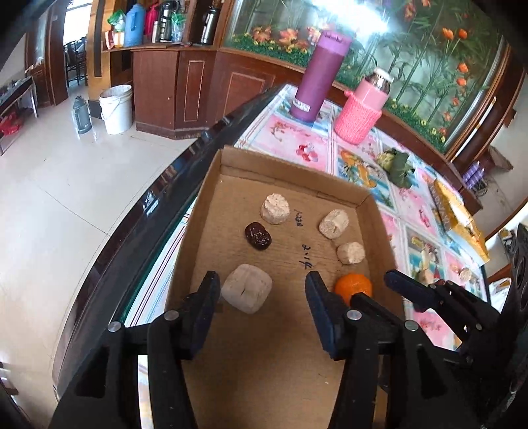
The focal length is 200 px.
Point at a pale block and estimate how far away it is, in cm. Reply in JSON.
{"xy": [247, 292], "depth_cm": 13.6}
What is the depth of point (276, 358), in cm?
13.8
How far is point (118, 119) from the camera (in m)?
1.188
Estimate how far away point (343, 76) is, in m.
0.962
